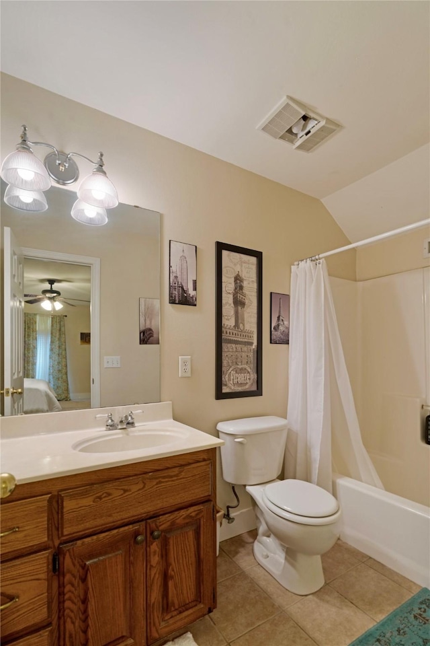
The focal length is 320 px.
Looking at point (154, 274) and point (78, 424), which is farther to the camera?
point (154, 274)

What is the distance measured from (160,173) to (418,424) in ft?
8.19

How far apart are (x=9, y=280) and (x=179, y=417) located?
3.63 feet

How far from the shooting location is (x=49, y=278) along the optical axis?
59.2 inches

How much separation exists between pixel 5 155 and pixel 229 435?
1.78 m

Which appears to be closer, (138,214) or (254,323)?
(138,214)

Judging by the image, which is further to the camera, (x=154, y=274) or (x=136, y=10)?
(x=154, y=274)

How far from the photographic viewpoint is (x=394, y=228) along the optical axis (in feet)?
8.33

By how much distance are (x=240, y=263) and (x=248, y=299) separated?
251 millimetres

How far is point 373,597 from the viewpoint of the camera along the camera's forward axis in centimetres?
154

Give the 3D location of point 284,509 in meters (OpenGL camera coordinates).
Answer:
(0.34, -0.90, -1.52)

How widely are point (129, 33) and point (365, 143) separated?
1432 millimetres

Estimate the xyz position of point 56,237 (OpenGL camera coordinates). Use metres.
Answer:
(-0.77, 0.41, -1.52)

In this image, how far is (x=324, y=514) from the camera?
1.47 metres

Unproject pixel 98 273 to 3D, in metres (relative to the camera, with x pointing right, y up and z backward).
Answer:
(-0.60, 0.25, -1.63)

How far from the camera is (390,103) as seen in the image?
1629mm

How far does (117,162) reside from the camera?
169 cm

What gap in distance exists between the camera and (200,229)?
1.96 m

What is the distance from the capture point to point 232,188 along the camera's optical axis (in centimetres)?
211

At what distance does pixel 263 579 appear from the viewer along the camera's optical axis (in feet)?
5.43

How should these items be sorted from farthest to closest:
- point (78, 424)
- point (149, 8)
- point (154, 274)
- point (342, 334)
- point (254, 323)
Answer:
point (342, 334), point (254, 323), point (154, 274), point (78, 424), point (149, 8)

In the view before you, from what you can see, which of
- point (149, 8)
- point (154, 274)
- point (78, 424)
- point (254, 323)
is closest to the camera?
point (149, 8)

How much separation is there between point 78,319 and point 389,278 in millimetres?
2399
